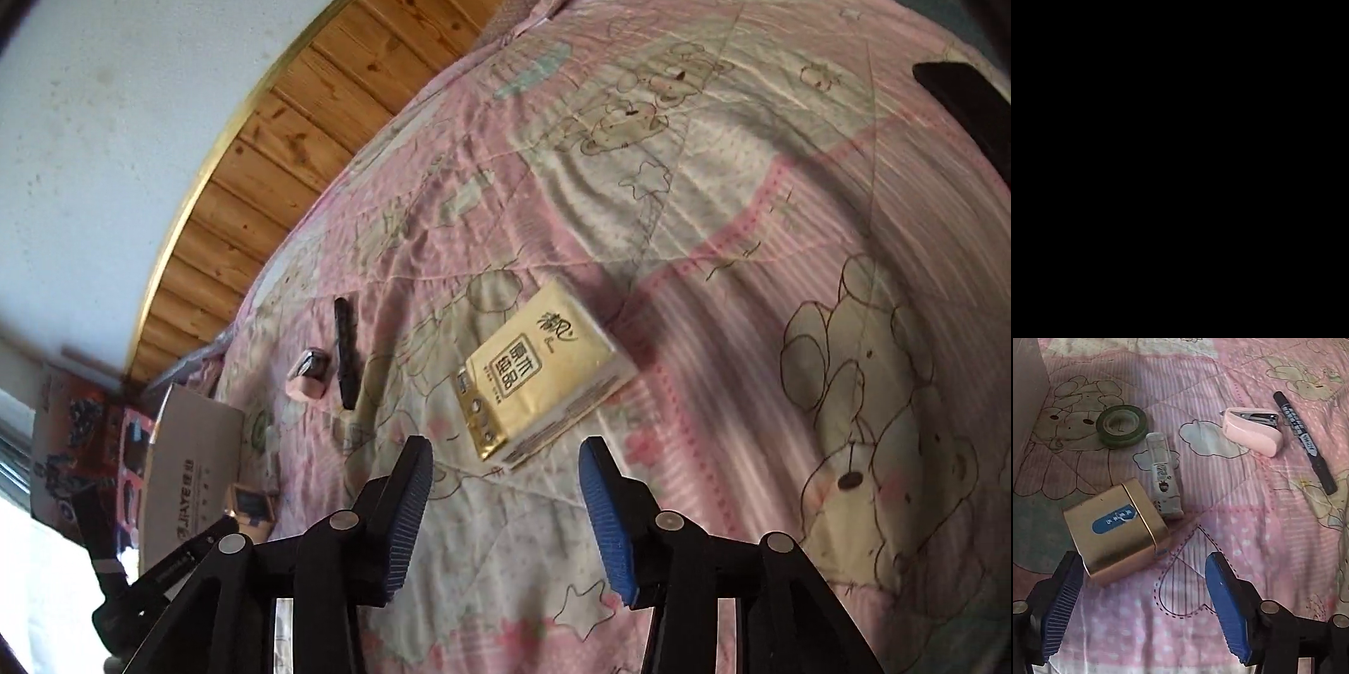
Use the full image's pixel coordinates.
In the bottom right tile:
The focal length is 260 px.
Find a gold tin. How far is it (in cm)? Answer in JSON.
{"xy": [1117, 534], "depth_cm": 14.3}
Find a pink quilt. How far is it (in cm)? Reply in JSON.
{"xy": [1228, 342], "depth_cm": 32.9}
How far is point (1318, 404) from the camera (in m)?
0.260
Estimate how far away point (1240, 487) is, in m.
0.207
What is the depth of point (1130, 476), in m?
0.214
